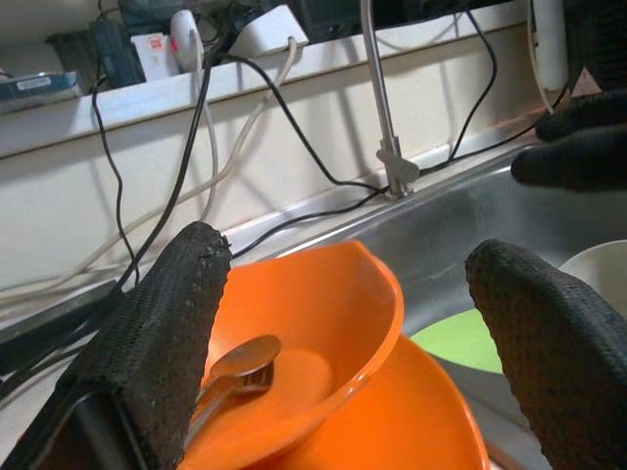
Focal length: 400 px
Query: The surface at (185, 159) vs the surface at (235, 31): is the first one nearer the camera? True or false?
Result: True
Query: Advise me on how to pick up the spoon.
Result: Pinch it by its handle and lift gently.
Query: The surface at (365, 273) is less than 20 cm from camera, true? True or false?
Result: False
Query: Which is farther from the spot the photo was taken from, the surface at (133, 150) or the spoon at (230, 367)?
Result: The surface at (133, 150)
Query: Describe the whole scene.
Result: Orange bowls sit beside a metal sink, with a spoon and a fork resting in the upper one. A green item and a whitish, rounded item are in the sink area, and black and white cables run along the wall and a ledge behind. Dark, textured gripper fingers reach in from the edges of the view.
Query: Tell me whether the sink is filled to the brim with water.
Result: No, it isn't.
